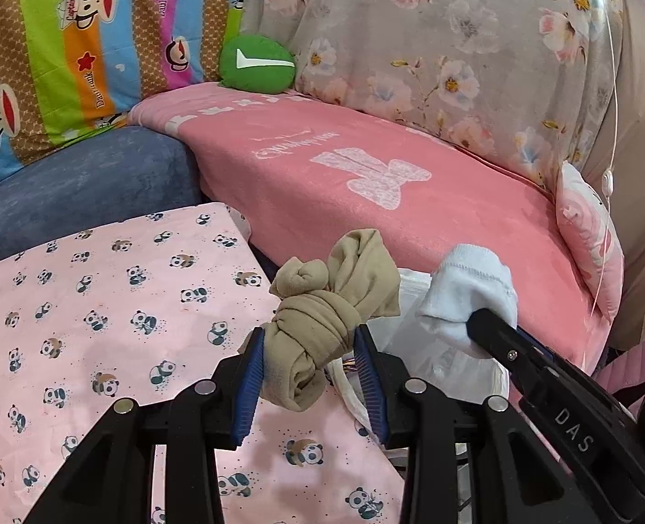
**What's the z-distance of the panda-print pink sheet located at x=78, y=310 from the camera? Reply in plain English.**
26.1 cm, roughly.

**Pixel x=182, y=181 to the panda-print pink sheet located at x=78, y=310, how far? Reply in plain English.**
Roughly 57.7 cm in a straight line.

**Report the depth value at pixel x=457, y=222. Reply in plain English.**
Maybe 51.1 cm.

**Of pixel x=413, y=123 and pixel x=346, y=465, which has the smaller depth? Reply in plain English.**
Closer: pixel x=346, y=465

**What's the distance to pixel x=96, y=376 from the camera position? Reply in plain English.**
That's 21.5 cm.

